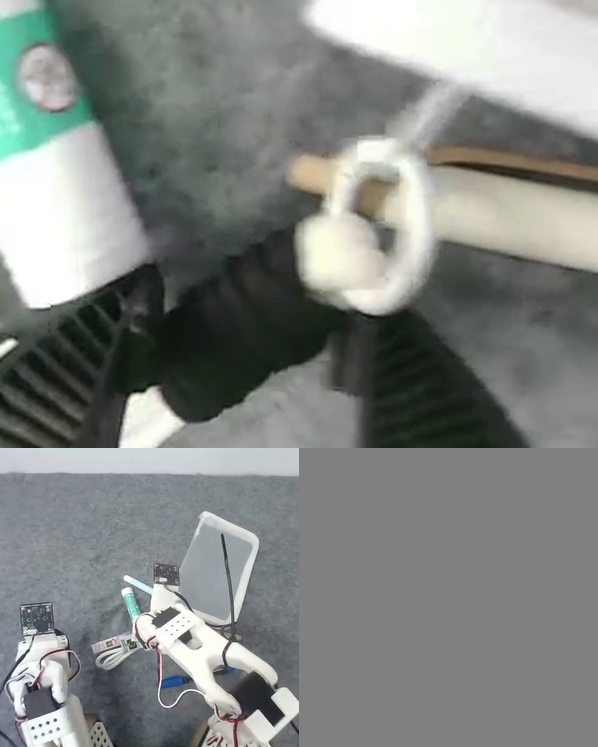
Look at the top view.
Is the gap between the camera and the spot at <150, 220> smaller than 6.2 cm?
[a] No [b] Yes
[a] No
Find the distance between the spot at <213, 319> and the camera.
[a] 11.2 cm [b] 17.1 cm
[a] 11.2 cm
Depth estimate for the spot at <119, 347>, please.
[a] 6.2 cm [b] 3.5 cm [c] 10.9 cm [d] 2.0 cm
[c] 10.9 cm
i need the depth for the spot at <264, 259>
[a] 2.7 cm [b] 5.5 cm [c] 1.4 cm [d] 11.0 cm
[d] 11.0 cm
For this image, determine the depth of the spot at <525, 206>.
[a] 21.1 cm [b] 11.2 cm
[b] 11.2 cm
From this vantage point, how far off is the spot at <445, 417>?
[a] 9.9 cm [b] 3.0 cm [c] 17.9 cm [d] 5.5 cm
[a] 9.9 cm
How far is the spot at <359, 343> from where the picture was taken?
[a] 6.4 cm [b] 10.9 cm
[b] 10.9 cm
